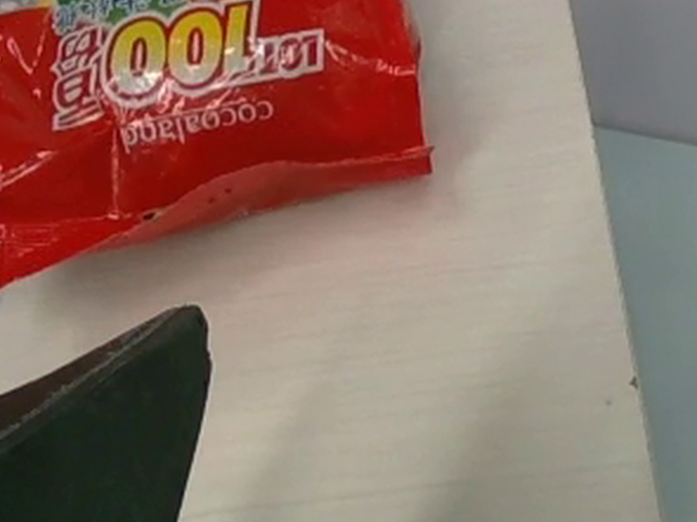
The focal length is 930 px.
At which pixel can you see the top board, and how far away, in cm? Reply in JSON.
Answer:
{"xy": [424, 431], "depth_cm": 24.0}

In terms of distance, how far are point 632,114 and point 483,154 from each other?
19.70 inches

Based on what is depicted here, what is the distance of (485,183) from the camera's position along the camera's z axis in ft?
0.952

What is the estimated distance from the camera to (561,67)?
0.316 metres

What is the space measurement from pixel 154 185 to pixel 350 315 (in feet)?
0.220

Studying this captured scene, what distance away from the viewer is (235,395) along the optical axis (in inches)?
10.39

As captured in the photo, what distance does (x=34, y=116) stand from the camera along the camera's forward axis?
0.274 m

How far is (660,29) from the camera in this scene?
0.668 m

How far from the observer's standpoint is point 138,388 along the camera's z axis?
125mm

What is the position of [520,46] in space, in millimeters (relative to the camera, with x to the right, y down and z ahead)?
(63, -78, 329)

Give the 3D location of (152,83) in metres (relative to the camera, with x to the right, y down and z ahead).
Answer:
(-0.054, -0.050, 0.266)

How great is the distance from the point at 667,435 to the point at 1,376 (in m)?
0.430

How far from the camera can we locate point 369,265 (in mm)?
281

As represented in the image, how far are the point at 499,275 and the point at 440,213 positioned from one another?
3.2cm

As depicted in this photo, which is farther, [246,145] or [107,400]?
[246,145]

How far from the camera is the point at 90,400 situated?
0.111 metres

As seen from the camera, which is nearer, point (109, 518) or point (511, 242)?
point (109, 518)

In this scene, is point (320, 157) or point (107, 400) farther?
point (320, 157)
